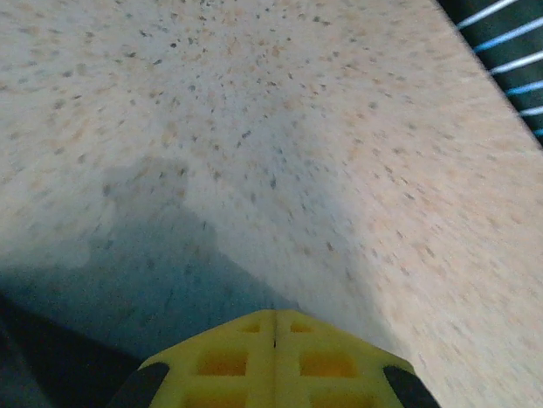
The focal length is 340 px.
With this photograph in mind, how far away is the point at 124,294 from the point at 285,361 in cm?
10.4

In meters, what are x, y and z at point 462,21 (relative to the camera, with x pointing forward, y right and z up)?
(0.196, 0.111, 0.106)

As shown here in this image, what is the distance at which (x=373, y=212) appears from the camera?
183 millimetres

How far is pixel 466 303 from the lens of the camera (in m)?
0.21

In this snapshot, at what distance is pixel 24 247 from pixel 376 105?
0.17 metres

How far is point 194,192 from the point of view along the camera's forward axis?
152 millimetres

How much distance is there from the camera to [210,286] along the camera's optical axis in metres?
0.16

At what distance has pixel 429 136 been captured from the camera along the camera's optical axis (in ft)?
0.63

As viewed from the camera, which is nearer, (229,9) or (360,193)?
(229,9)

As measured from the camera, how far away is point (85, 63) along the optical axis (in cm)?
13.5

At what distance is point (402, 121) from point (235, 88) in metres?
0.10

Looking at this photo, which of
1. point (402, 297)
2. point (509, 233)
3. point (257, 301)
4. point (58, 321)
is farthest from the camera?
point (509, 233)

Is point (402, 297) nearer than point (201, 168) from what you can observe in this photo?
No

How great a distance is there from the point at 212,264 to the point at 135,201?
0.144 ft

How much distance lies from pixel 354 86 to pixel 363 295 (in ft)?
0.36

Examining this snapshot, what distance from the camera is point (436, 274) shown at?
20.1 centimetres

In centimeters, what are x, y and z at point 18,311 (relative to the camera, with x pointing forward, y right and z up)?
(13.1, -9.9, -4.2)

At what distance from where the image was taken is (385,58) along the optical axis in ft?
0.59

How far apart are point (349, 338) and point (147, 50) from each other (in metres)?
0.14

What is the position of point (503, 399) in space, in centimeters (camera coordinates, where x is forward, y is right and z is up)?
(22.6, 15.5, -13.1)

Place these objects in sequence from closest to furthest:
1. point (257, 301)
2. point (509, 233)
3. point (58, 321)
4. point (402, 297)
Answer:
point (58, 321) → point (257, 301) → point (402, 297) → point (509, 233)

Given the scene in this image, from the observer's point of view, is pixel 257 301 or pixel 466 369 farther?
pixel 466 369

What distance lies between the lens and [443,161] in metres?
0.20
